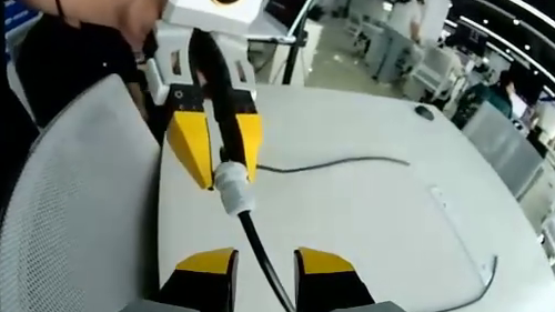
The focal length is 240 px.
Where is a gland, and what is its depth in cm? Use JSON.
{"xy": [233, 182], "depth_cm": 13.4}
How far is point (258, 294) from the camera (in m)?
0.240
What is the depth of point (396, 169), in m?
0.486
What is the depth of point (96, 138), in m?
0.253
